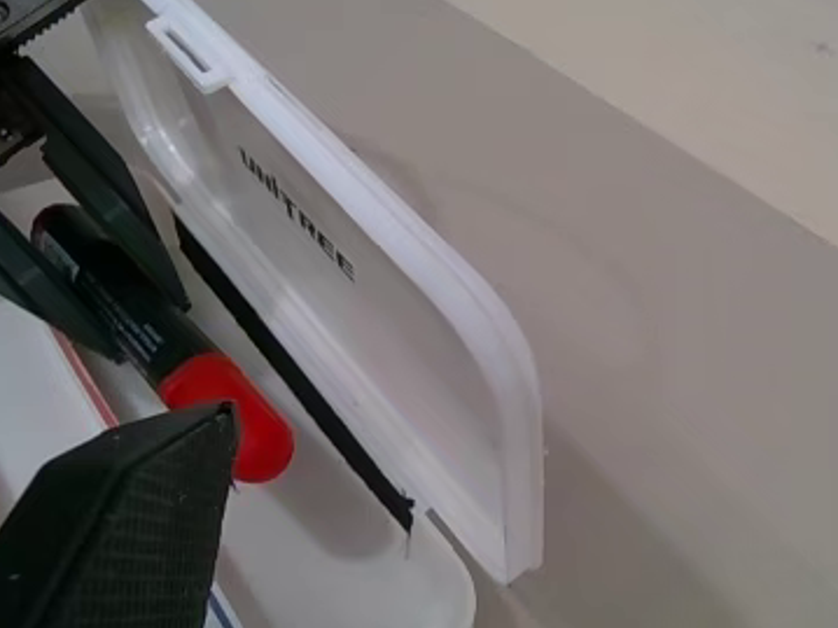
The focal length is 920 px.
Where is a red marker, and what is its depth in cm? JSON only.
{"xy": [173, 356], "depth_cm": 23.6}
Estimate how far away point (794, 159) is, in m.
0.36
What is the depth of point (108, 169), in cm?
23.0
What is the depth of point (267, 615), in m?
0.21
